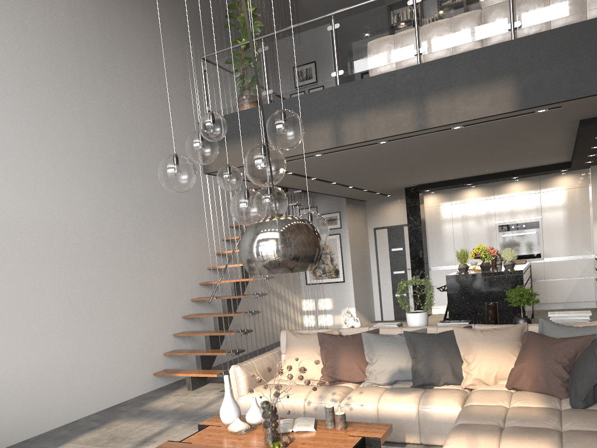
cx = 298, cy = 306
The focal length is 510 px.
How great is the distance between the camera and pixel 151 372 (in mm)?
6769

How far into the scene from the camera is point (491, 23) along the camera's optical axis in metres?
4.56

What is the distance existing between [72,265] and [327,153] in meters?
3.11

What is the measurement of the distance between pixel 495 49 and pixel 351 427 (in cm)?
352

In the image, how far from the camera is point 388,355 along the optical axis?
4.45 metres

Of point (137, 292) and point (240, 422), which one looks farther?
point (137, 292)

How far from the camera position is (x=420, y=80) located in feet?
15.8

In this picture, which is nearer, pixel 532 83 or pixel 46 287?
pixel 532 83

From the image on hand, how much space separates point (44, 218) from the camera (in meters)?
5.46

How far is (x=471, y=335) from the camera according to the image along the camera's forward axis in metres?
4.24

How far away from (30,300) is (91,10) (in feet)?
11.9

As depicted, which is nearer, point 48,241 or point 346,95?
point 346,95

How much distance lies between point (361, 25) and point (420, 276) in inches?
204

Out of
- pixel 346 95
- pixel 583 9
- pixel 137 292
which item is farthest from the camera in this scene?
pixel 137 292

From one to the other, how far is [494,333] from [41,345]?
4466 mm

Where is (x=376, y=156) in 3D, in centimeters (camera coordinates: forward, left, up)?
(601, -92, 177)

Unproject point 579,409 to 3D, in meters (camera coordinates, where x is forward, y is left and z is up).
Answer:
(3.34, -1.84, -0.67)

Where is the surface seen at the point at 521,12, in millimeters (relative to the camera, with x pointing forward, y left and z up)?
(4442, -1941, 2563)

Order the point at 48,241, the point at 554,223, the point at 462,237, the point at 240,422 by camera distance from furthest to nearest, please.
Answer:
1. the point at 462,237
2. the point at 554,223
3. the point at 48,241
4. the point at 240,422

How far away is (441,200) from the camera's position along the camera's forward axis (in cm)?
943

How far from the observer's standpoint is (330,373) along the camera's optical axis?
4620 mm

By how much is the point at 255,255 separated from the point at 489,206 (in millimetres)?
8224

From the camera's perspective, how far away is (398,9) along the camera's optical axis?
16.1 feet
